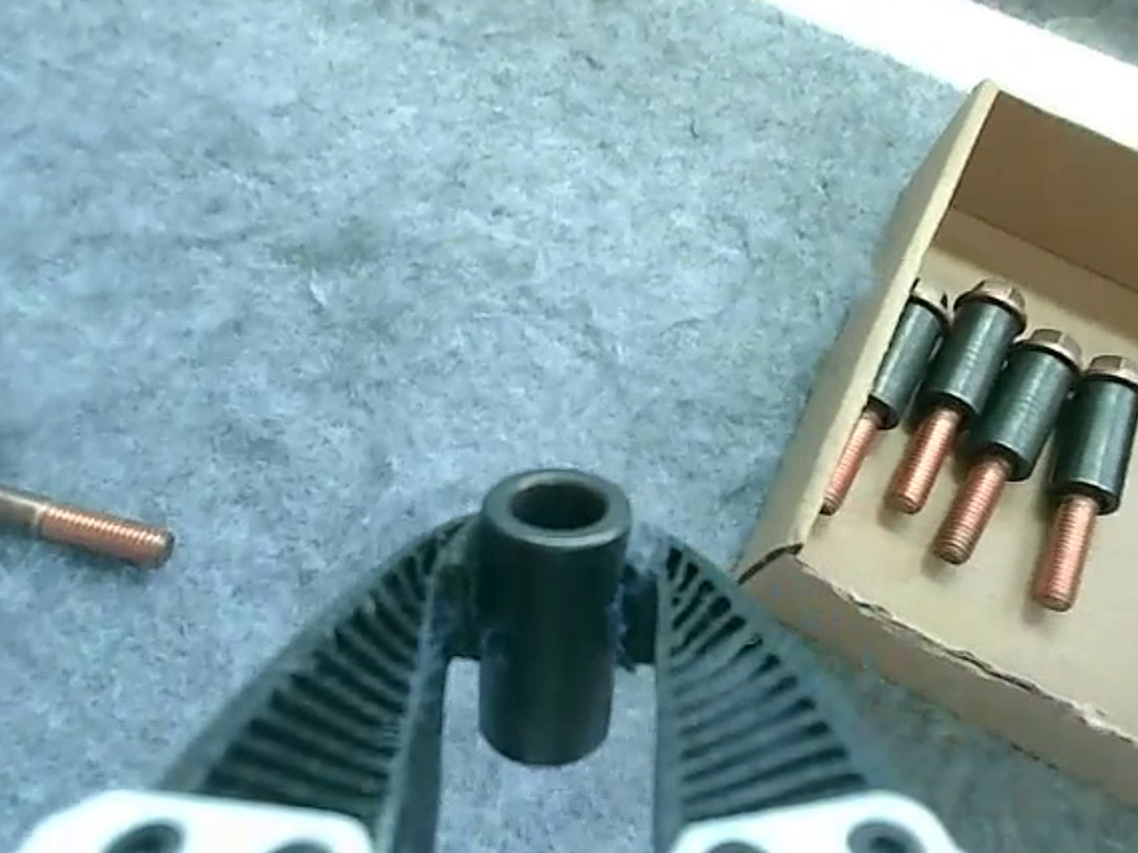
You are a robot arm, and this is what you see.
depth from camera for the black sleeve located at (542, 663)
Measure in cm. 11.7 centimetres.
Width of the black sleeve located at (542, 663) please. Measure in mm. 18 millimetres.
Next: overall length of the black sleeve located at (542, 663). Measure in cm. 4.0 centimetres.
